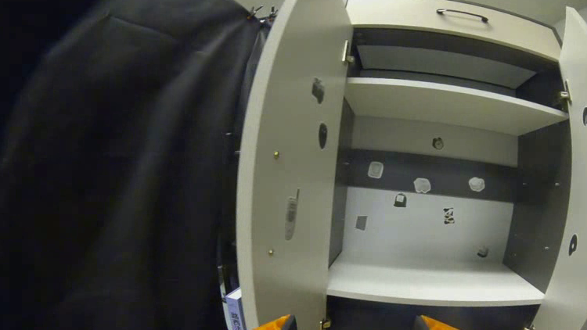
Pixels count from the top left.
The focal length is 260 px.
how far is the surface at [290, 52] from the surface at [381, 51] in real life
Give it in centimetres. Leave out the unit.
44.9
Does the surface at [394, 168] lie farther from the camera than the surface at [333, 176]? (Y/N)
Y
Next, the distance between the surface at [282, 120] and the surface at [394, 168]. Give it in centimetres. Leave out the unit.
48.8
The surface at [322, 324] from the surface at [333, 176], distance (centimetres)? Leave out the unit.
30.6
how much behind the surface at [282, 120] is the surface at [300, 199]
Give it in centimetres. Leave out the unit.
5.2
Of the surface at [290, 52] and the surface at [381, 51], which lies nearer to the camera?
surface at [290, 52]
